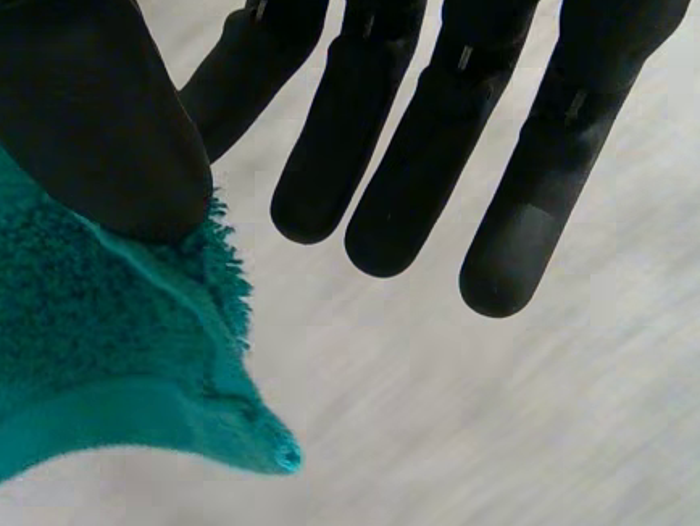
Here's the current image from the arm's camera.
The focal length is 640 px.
How much distance separates the camera from the point at x=358, y=457?
About 51 cm.

distance camera the point at x=678, y=199
About 53 cm.

What is the distance between the camera and the point at x=387, y=484?
About 51 cm.

what depth is the point at x=558, y=257 at
About 53 cm.

